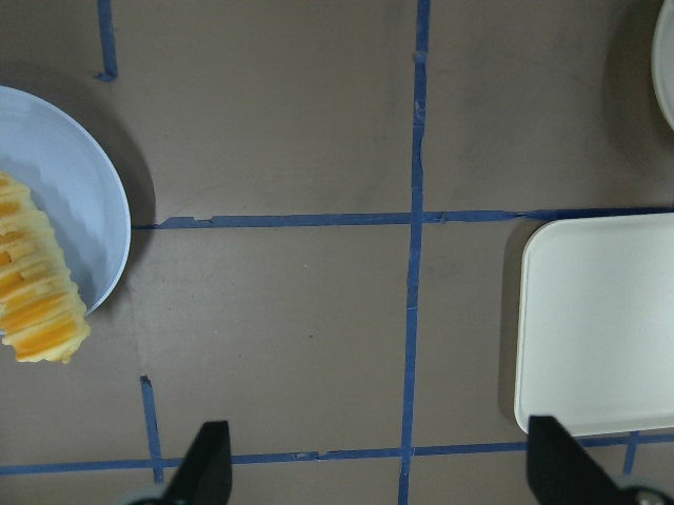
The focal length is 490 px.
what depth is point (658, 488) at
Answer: Approximately 51.4 cm.
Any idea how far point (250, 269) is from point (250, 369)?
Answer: My estimate is 9.7 cm.
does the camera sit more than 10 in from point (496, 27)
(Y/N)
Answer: Y.
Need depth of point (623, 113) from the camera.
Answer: Point (623, 113) sits about 40.8 cm away.
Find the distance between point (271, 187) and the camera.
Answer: 40.8 cm, roughly.
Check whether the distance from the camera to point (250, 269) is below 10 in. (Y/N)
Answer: N.
